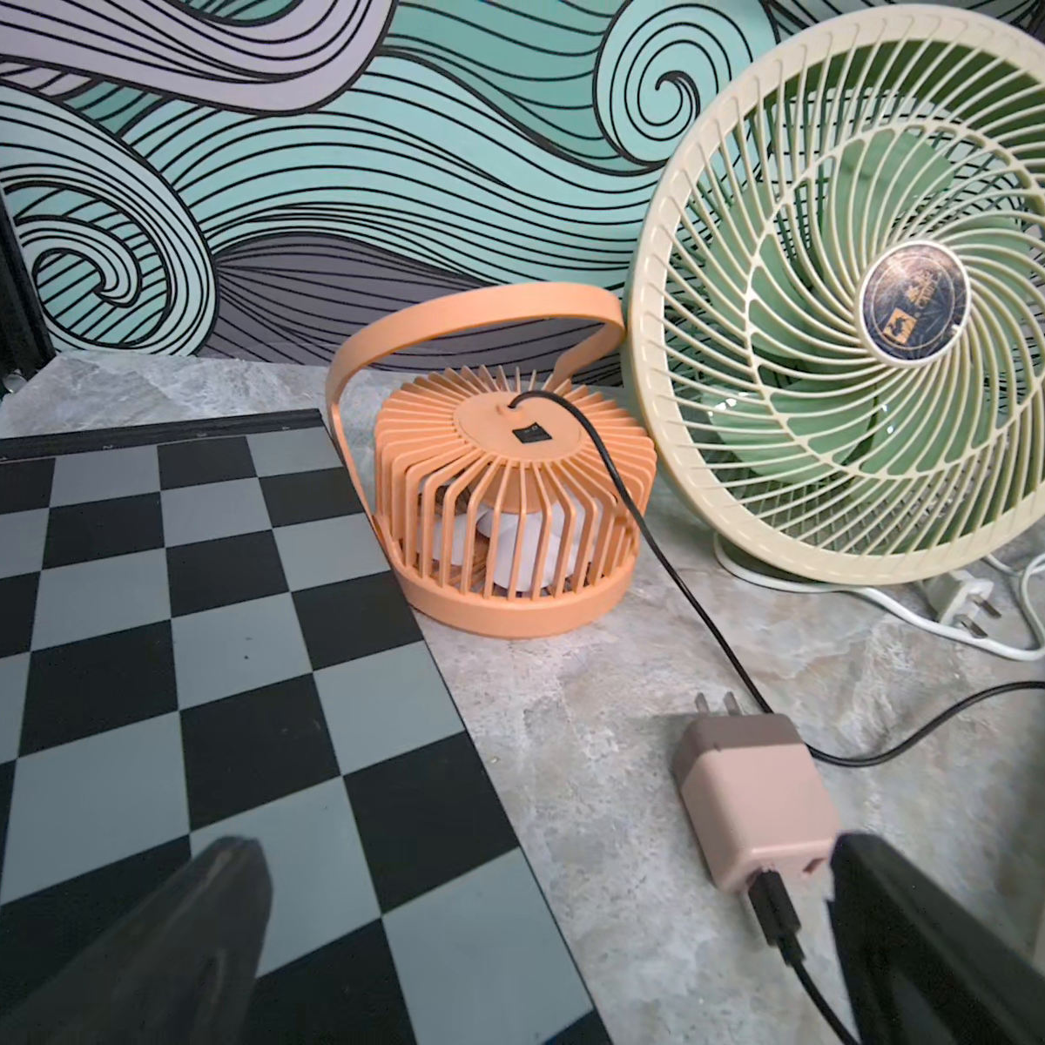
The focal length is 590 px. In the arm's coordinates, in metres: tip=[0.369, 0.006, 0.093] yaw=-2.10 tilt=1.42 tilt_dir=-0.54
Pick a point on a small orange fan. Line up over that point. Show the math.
Small orange fan: at (507, 535)
Spot straight below the gripper: (520, 984)
Offset right in the picture ≈ -0.011 m
Offset up in the picture ≈ 0.136 m
Picture right, in the arm's axes = (cos(yaw), sin(yaw)) = (cos(-2.10), sin(-2.10)) = (-0.505, -0.863)
Picture up, in the arm's axes = (-sin(yaw), cos(yaw)) = (0.863, -0.505)
Move = offset right · picture right + offset up · picture up = -0.011 · (-0.505, -0.863) + 0.136 · (0.863, -0.505) = (0.123, -0.059) m
Target = tip + move = (0.369, 0.006) + (0.123, -0.059) = (0.492, -0.053) m
Distance to move = √(0.123² + (-0.059)²) = 0.136 m
Lined up to begin with (within 0.02 m)? 0.136 ≥ 0.02, so no
